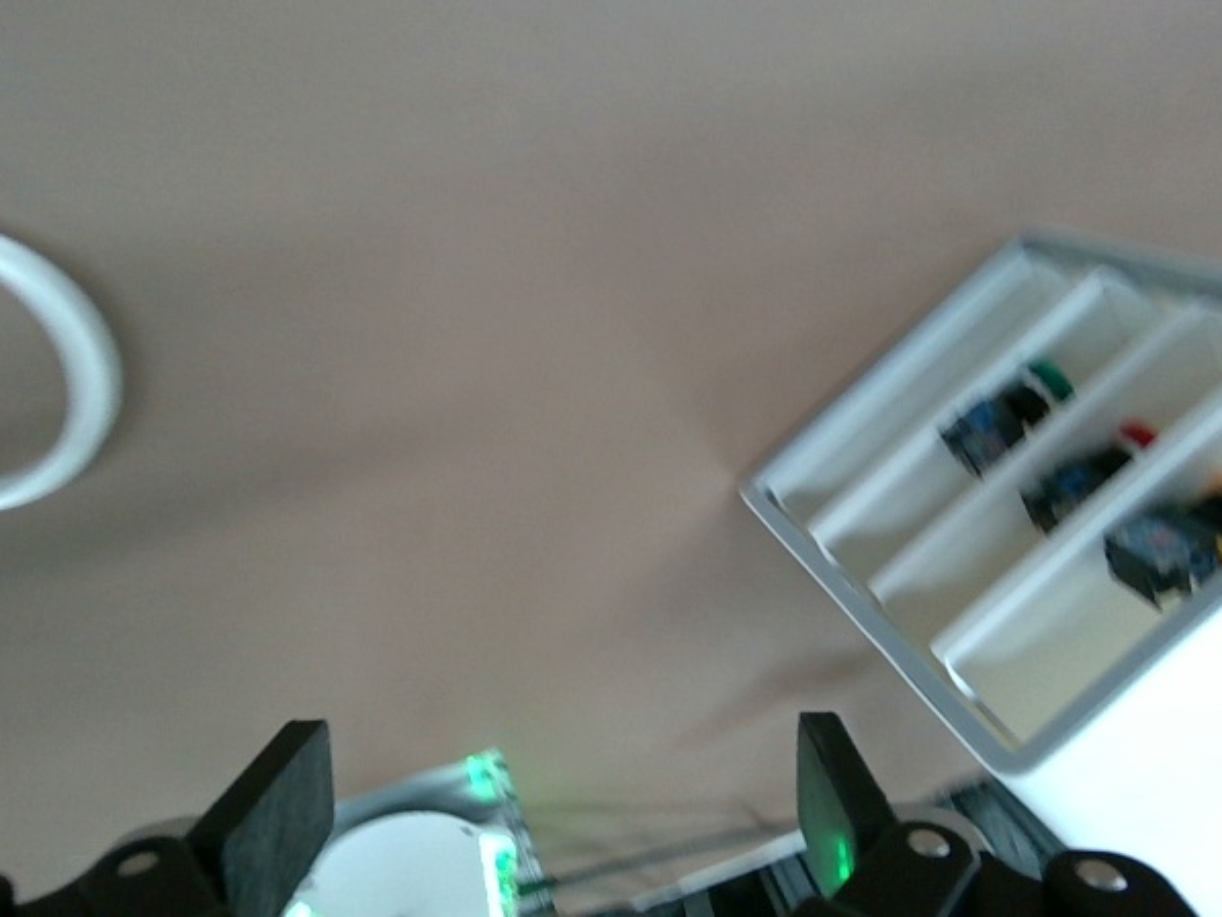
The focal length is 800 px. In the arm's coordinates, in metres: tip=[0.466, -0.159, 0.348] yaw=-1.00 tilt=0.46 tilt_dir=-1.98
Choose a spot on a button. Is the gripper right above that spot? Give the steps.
Button: pixel (1190, 537)
Going straight down, the gripper lands at: (439, 285)
Error right in the picture ~ 0.327 m
Error up in the picture ~ -0.090 m
Picture right, in the arm's axes = (cos(yaw), sin(yaw)) = (cos(-1.00), sin(-1.00)) = (0.540, -0.841)
Picture up, in the arm's axes = (-sin(yaw), cos(yaw)) = (0.841, 0.540)
Move = error right * picture right + error up * picture up = 0.327 * (0.540, -0.841) + (-0.090) * (0.841, 0.540) = (0.101, -0.324) m
New position = tip + move = (0.466, -0.159) + (0.101, -0.324) = (0.567, -0.483) m
Distance to move = sqrt(0.101**2 + (-0.324)**2) = 0.339 m
Lined up (within 0.02 m)? 0.339 >= 0.02, so no
